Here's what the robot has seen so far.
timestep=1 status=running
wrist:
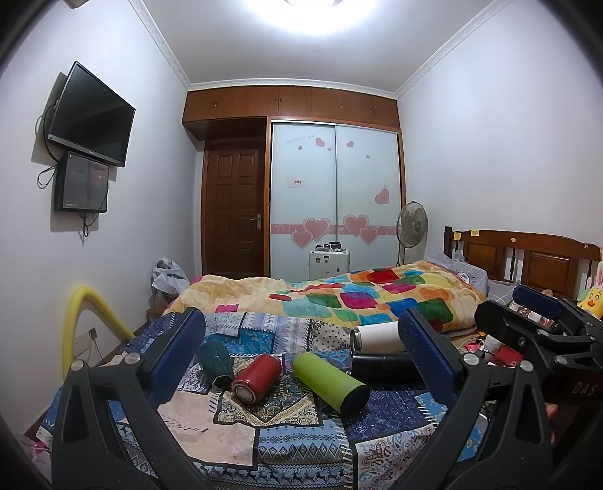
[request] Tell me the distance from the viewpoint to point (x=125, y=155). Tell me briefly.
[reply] Roughly 1.112 m from the viewpoint.
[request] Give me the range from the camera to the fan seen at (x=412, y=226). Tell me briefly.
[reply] Approximately 1.894 m.
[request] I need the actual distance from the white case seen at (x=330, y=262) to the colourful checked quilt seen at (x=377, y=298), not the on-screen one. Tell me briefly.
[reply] It comes to 0.993 m.
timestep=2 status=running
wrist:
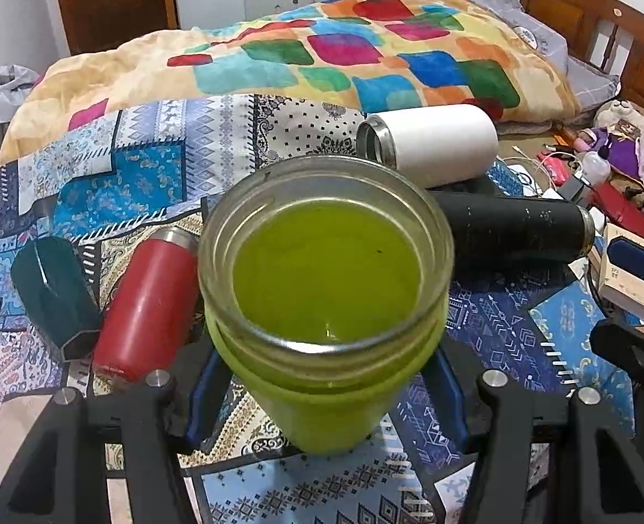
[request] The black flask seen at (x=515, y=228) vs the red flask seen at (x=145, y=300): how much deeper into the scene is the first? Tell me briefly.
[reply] It's 0.035 m deeper.
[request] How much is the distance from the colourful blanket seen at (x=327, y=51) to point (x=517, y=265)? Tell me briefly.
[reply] roughly 0.614 m
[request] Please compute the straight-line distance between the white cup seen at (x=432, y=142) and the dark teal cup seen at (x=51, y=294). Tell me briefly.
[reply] Just about 0.343 m.
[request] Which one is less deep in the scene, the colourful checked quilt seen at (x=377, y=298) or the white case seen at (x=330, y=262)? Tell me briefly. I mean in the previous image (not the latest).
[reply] The nearer one is the colourful checked quilt.
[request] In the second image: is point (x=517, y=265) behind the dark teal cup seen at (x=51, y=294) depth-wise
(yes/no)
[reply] yes
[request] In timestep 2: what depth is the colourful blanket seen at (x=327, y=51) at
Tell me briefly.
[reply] Roughly 0.636 m.
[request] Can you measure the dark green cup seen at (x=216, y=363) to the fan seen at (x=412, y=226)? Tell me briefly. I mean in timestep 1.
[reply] The distance is about 1.934 m.
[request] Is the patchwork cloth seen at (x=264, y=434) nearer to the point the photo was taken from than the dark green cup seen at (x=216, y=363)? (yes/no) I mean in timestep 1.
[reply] yes
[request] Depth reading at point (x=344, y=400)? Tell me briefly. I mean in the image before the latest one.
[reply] Estimated at 0.288 m.
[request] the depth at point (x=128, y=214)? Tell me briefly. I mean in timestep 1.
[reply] It's about 1.326 m away.
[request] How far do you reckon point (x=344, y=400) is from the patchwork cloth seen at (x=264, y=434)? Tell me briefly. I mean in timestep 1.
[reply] 0.134 m or so.
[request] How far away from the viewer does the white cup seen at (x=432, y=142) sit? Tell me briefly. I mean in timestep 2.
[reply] It's roughly 0.281 m from the lens.
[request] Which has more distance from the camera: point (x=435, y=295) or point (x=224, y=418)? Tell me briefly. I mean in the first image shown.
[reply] point (x=435, y=295)
